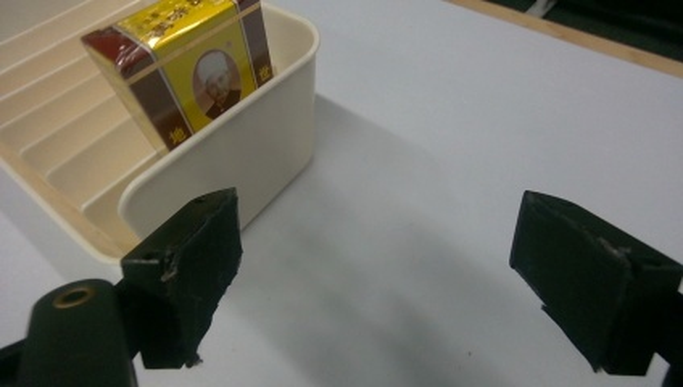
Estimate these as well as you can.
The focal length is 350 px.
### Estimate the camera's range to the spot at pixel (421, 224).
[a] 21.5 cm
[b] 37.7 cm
[a]

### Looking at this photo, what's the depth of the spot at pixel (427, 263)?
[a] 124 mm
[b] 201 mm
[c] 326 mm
[b]

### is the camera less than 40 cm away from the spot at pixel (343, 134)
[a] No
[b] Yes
[b]

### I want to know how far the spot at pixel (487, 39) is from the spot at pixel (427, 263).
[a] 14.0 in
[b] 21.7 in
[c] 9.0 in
[c]

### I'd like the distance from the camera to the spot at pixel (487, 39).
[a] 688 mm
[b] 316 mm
[b]

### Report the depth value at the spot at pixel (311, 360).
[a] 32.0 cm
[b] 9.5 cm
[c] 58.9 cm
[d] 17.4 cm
[d]

